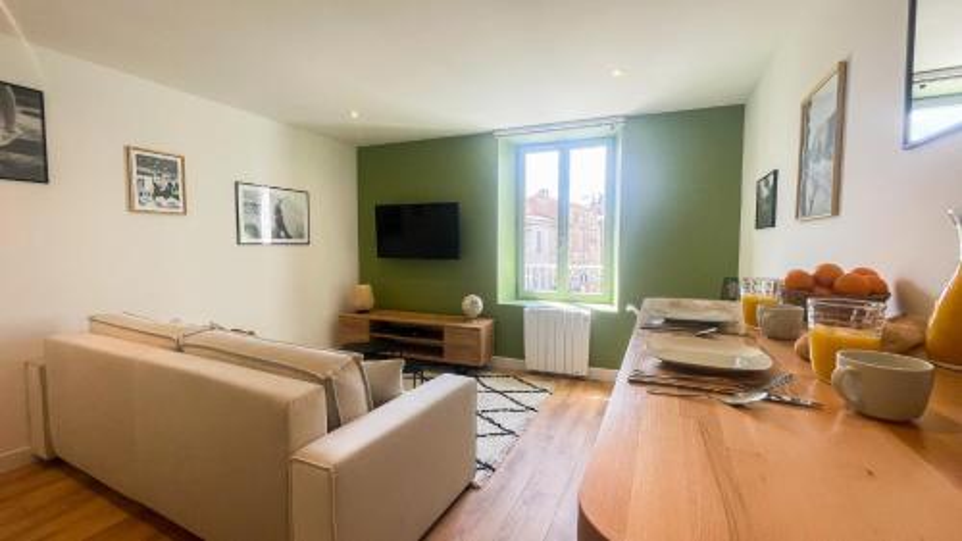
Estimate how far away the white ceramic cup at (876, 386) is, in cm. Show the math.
Opposite edges: (830, 377), (932, 392)
Actual size parallel to the image plane ≈ 14.8 cm
Apparent size = √((932 - 830)² + (392 - 377)²) = 103 px
Focal length ≈ 410 px
Distance from the camera = focal length · actual size / apparent size = 410 · 14.8 / 103 = 58.9 cm
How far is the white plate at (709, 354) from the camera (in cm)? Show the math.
Opposite edges: (648, 350), (770, 356)
Actual size parallel to the image plane ≈ 27.2 cm
Apparent size = √((770 - 648)² + (356 - 350)²) = 122 px
Distance from the camera = focal length · actual size / apparent size = 410 · 27.2 / 122 = 91.4 cm
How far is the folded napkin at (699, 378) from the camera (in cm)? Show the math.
Opposite edges: (627, 375), (787, 383)
Actual size parallel to the image plane ≈ 31.3 cm
Apparent size = √((787 - 627)² + (383 - 375)²) = 160 px
Distance from the camera = focal length · actual size / apparent size = 410 · 31.3 / 160 = 80.2 cm
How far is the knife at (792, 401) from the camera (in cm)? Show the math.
Opposite edges: (766, 396), (820, 404)
Actual size parallel to the image plane ≈ 9.1 cm
Apparent size = √((820 - 766)² + (404 - 396)²) = 55 px
Distance from the camera = focal length · actual size / apparent size = 410 · 9.1 / 55 = 67.8 cm
